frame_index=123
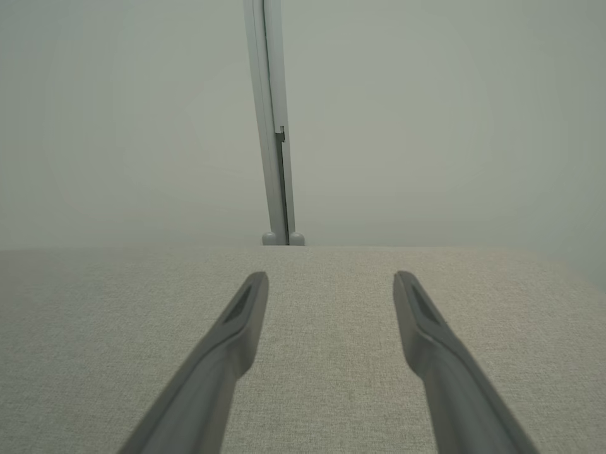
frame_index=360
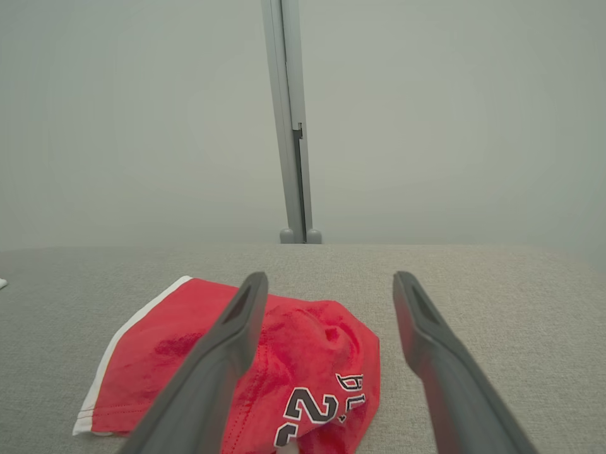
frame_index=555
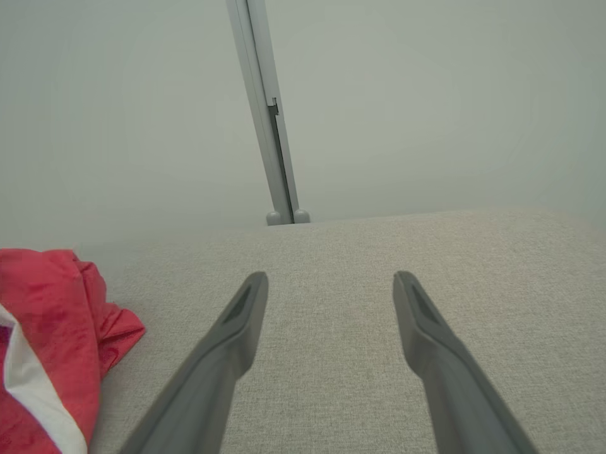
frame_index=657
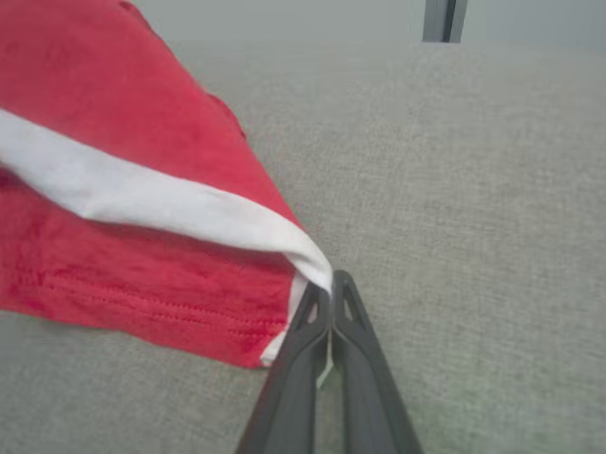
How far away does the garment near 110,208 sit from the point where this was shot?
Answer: about 12.0 cm
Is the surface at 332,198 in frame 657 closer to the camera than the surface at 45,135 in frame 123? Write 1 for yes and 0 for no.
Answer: 1
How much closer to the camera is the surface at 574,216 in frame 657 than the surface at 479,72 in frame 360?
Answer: 49.1 cm
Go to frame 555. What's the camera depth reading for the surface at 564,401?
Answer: about 18.7 cm
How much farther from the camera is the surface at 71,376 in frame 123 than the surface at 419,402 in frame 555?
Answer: 6.6 cm
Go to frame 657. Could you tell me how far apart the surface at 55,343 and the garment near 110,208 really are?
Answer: about 6.8 cm
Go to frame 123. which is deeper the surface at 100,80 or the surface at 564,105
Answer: the surface at 100,80
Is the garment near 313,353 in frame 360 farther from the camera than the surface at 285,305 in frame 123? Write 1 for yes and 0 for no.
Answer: 0
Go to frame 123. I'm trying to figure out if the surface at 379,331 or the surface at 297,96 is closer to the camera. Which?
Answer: the surface at 379,331
